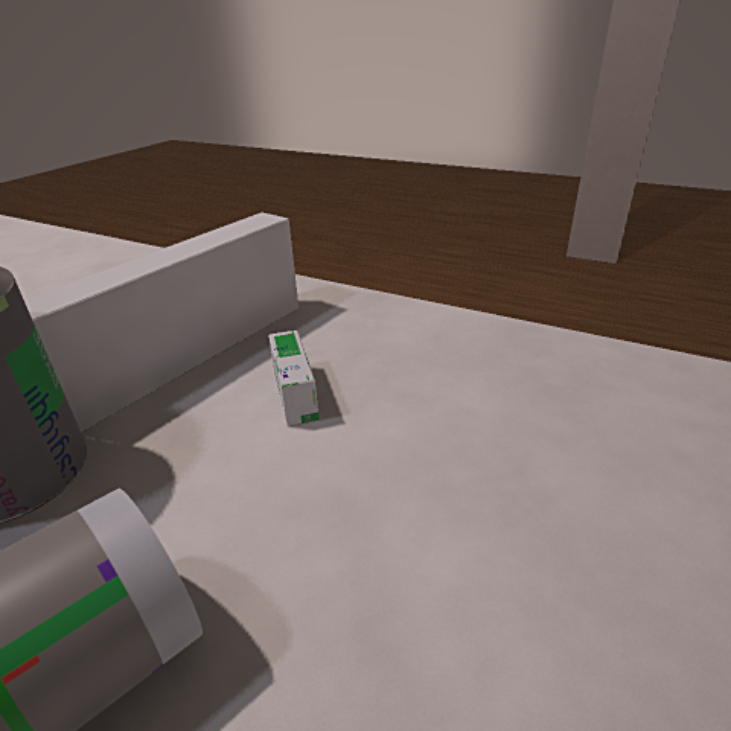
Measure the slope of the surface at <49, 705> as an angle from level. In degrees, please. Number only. 77
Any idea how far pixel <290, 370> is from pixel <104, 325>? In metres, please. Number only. 0.11
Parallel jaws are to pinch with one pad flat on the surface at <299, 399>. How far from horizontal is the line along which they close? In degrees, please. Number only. 0
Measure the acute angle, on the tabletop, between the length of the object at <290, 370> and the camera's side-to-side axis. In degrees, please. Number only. 75
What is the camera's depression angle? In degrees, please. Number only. 33
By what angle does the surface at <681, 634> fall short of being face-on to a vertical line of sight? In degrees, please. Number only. 0
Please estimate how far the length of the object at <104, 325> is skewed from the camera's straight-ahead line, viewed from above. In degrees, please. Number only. 38
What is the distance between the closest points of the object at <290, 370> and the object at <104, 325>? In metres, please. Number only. 0.05
